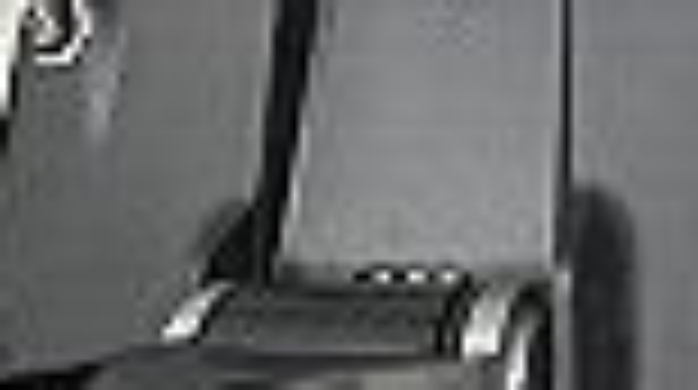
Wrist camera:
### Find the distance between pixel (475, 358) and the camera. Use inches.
13.0 in.

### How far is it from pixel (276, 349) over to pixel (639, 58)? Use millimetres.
234 mm.

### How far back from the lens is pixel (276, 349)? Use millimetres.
373 mm.

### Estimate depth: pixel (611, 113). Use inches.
16.3 in.

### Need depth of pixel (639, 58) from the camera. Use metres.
0.413 m.

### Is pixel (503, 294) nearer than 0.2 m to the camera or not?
No.

